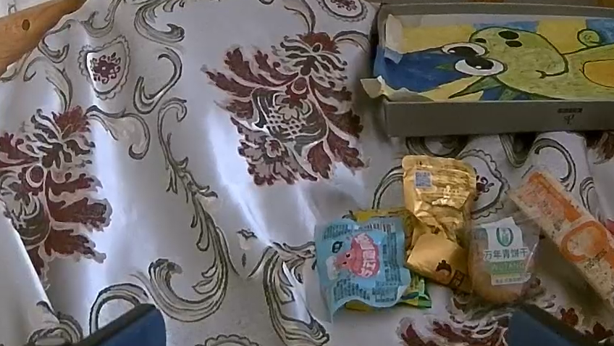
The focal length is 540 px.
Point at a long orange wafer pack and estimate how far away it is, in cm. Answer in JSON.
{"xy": [580, 239], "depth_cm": 35.1}
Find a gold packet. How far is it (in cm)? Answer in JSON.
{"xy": [435, 217], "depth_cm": 39.1}
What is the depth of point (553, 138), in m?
0.460
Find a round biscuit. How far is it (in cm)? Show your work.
Location: (500, 271)
Opposite edges: (499, 220), (503, 303)
Apparent size = √((503 - 499)² + (303 - 220)²) = 83 px
Actual size ≈ 5.8 cm
Depth = focal length · actual size / apparent size = 540 · 5.8 / 83 = 37.7 cm
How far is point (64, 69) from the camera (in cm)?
45.0
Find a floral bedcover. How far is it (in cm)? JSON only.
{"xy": [160, 141], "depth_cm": 42.4}
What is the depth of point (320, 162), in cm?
46.6
